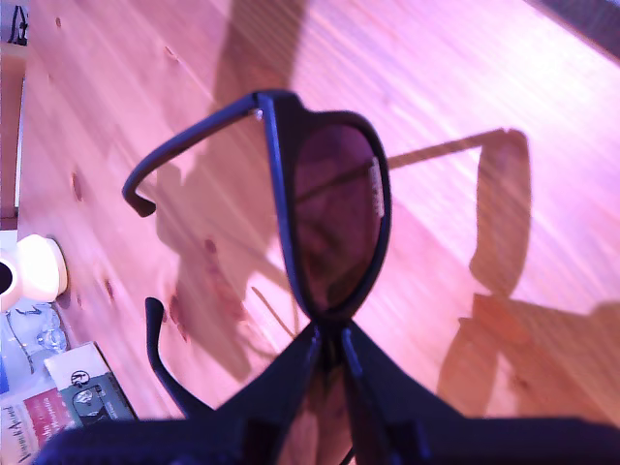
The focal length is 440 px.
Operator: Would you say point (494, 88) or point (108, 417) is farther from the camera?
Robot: Point (108, 417).
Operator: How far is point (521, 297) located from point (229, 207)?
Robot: Approx. 7.2 inches.
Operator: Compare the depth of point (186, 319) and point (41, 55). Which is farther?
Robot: Point (41, 55).
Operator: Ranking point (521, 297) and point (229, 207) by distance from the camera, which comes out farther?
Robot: Point (229, 207).
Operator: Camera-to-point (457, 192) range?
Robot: Approx. 7.0 inches.
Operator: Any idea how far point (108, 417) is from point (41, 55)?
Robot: Approx. 14.9 inches.
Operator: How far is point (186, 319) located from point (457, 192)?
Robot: Approx. 10.0 inches.
